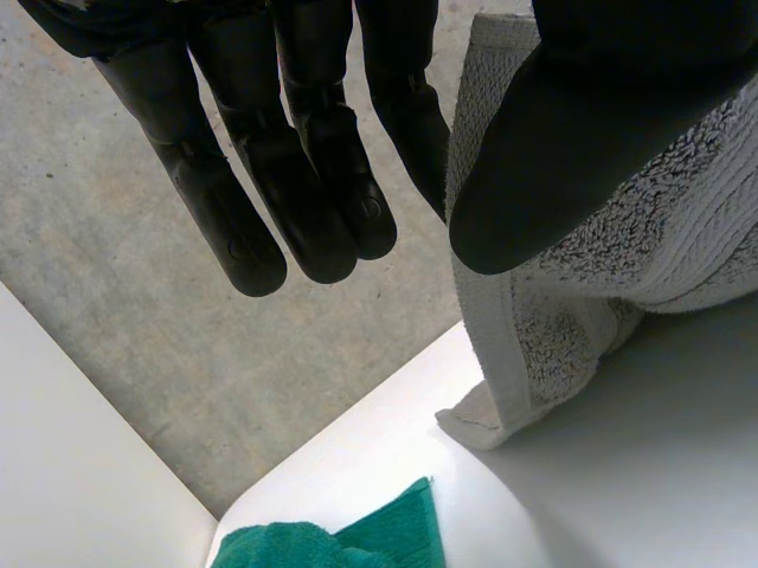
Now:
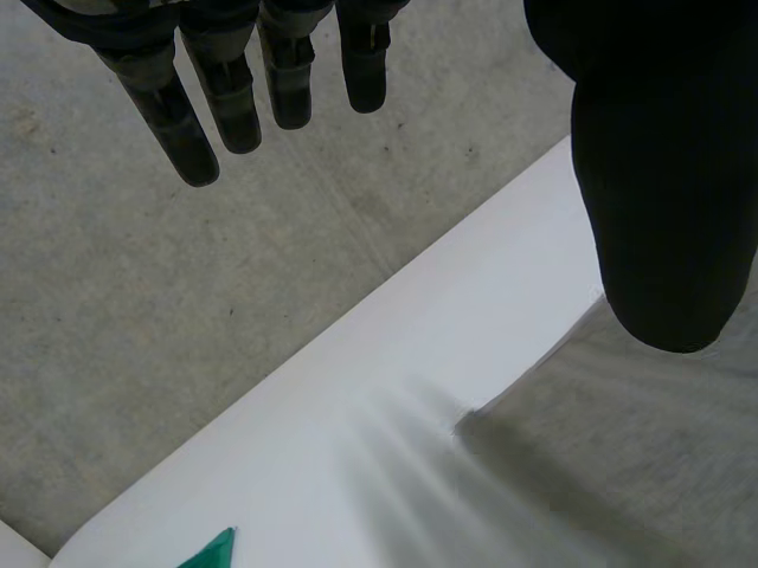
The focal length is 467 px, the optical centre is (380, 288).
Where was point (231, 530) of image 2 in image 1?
[426, 479]
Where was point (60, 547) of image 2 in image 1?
[226, 510]
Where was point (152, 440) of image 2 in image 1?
[304, 417]
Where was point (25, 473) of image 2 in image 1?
[198, 439]
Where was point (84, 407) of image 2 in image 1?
[248, 381]
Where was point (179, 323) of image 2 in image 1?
[331, 304]
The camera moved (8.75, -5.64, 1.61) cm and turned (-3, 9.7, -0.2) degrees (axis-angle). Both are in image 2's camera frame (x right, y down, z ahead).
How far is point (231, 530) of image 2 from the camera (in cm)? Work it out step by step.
Match in image 1: (426, 479)
Lens distortion: small
With the camera's turn undone = (426, 479) rotated by (3, -9.7, 0.2) degrees = (346, 451)
Parallax in x = 346 − 231 = 115 px
Pixels from centre = 346 − 380 = -34 px
Depth = (focal length × move right − pixels from centre × move ahead) / parallax = (467 × 8.75 − (-34) × 1.61) / 115 = (4086.25 − (-54.74)) / 115 = 4140.99 / 115 = 36.0 cm
